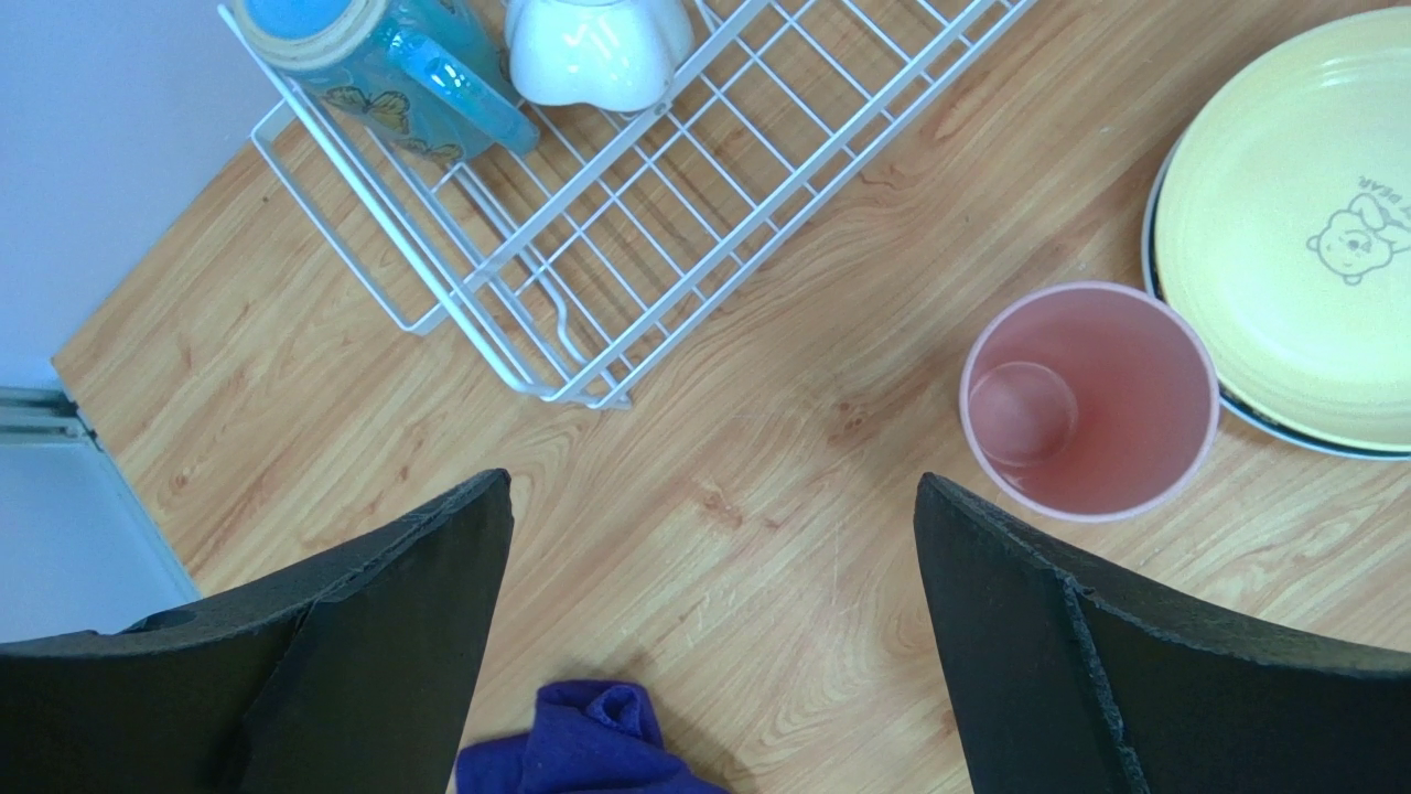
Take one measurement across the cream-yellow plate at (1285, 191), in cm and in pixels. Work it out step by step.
Real size ≈ 17.6 cm
Edges: (1283, 44), (1283, 422)
Size in pixels = 422 − 44 = 378 px
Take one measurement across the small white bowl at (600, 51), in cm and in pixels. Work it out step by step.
Real size ≈ 8.7 cm
Edges: (510, 56), (688, 56)
Size in pixels = 688 − 510 = 178 px
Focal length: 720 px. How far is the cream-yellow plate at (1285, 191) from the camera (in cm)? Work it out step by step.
Distance = focal length × real size / size in pixels = 720 × 17.6 / 378 = 33.5 cm
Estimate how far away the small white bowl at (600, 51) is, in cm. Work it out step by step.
Distance = focal length × real size / size in pixels = 720 × 8.7 / 178 = 35.2 cm
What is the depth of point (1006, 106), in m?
0.393
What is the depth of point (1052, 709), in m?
0.088
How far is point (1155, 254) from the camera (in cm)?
34.1
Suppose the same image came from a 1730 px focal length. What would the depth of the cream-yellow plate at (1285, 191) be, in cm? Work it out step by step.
Distance = focal length × real size / size in pixels = 1730 × 17.6 / 378 = 80.6 cm
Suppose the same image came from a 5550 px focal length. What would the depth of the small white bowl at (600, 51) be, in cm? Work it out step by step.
Distance = focal length × real size / size in pixels = 5550 × 8.7 / 178 = 271.3 cm
